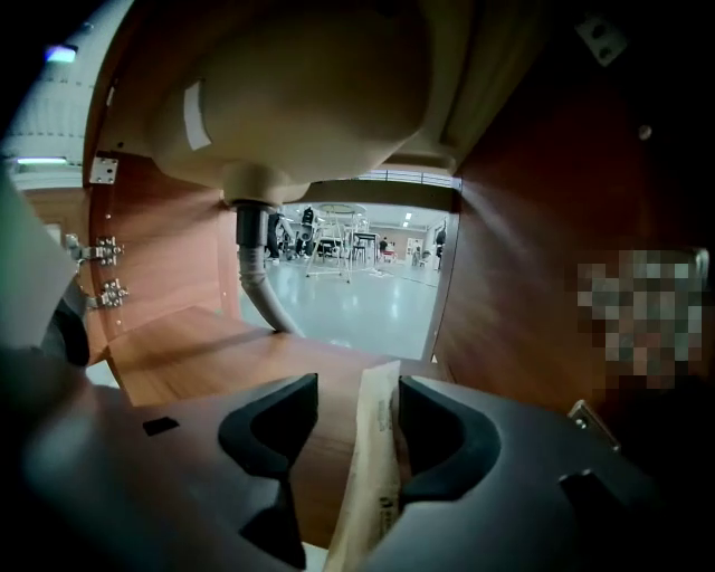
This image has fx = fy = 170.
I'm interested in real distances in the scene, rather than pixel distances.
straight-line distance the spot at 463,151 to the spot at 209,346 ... 19.3 inches
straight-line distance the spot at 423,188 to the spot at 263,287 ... 12.8 inches
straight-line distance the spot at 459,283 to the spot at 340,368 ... 8.2 inches
